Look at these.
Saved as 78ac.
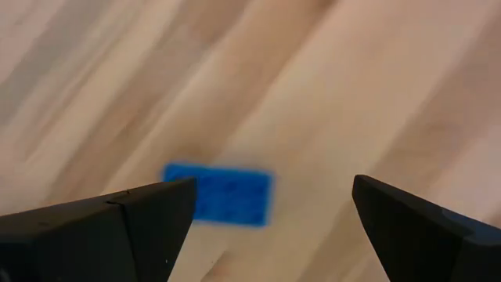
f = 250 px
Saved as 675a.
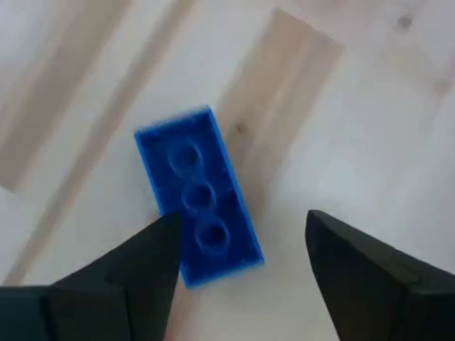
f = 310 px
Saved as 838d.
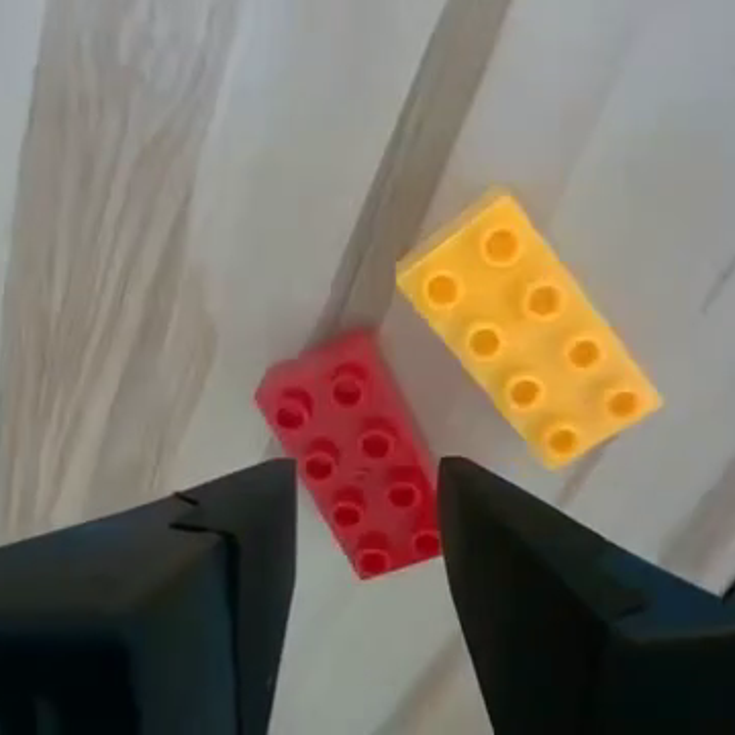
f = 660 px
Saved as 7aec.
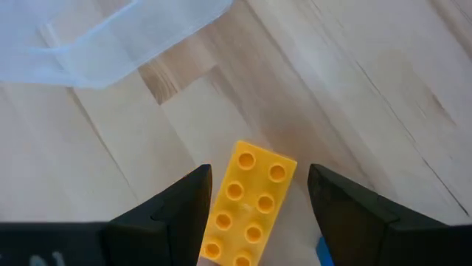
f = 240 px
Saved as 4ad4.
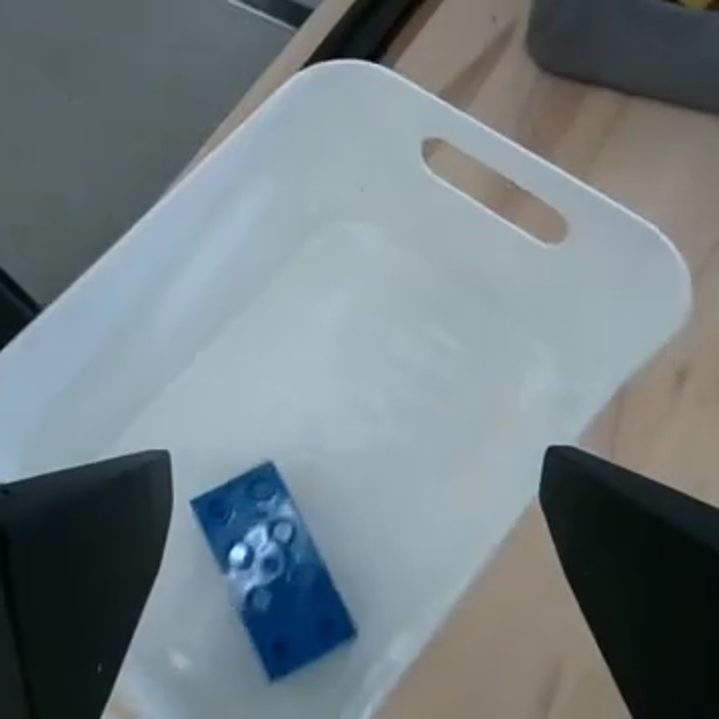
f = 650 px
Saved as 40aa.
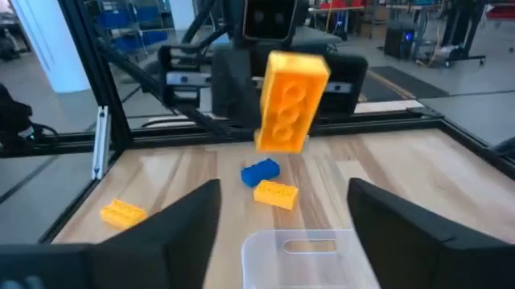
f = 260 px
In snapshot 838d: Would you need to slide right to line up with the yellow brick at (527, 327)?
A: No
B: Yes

B

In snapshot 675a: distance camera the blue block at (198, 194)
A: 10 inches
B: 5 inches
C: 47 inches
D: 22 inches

B

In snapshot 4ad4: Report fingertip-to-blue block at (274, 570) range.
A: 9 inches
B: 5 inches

B

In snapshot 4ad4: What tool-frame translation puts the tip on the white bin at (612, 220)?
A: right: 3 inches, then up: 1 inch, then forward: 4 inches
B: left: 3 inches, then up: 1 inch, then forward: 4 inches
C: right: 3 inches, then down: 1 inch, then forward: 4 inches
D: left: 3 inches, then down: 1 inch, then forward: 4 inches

A

